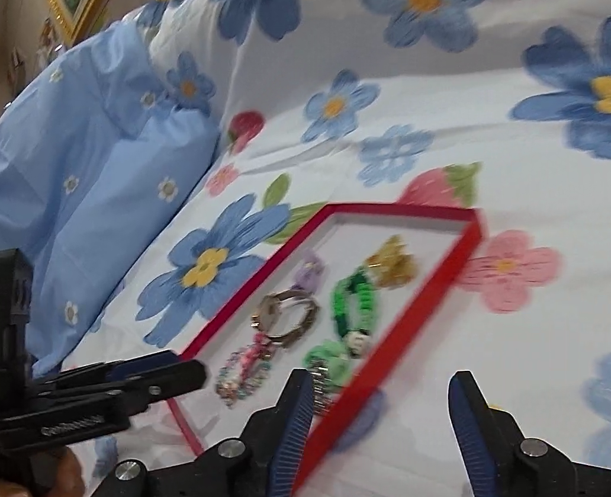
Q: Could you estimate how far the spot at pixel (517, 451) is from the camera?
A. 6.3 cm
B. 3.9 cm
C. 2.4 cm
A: A. 6.3 cm
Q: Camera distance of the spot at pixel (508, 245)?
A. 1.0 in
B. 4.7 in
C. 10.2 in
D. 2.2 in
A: C. 10.2 in
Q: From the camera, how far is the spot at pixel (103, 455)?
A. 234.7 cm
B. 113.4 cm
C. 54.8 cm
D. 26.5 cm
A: D. 26.5 cm
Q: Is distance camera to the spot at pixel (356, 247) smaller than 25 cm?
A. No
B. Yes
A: A. No
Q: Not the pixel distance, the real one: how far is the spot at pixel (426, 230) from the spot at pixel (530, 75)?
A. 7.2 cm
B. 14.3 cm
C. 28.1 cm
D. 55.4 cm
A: C. 28.1 cm
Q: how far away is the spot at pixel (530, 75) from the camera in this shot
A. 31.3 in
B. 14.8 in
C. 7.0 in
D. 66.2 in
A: B. 14.8 in
